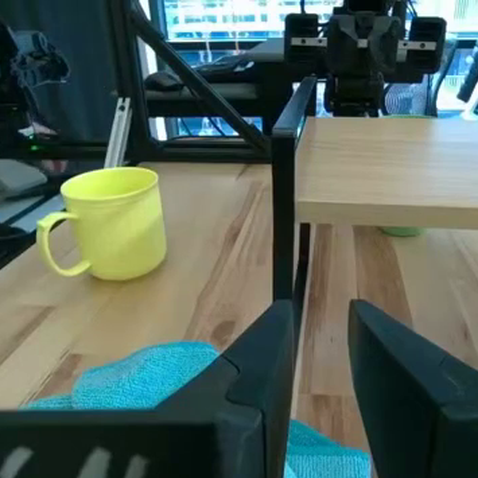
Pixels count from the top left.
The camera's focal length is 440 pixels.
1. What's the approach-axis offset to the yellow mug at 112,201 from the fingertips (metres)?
About 0.262 m.
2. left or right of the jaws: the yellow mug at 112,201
Left.
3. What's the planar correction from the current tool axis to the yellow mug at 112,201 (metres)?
Left: 0.158 m / down: 0.040 m.
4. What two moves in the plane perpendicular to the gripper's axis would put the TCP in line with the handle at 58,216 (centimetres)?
Left: 20.3 cm / down: 5.1 cm.
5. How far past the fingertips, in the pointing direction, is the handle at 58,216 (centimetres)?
About 25.5 cm.
